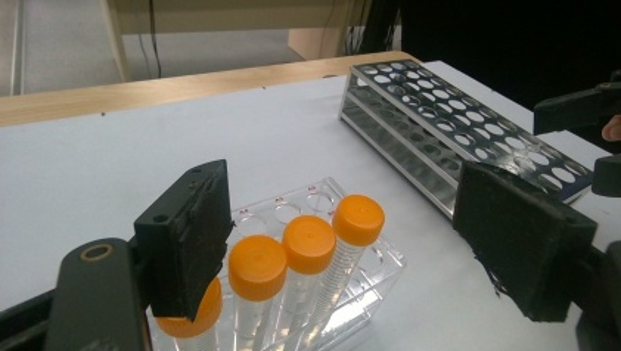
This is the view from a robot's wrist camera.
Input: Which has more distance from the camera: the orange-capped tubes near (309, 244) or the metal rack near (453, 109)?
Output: The metal rack.
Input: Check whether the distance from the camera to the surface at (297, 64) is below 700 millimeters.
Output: Yes
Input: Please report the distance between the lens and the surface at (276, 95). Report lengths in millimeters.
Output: Roughly 440 millimeters.
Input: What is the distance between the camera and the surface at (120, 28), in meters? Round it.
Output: 1.33 meters or so.
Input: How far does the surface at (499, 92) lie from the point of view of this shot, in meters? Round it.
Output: I'd say 1.14 meters.
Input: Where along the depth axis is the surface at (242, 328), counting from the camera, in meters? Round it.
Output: 0.13 meters.
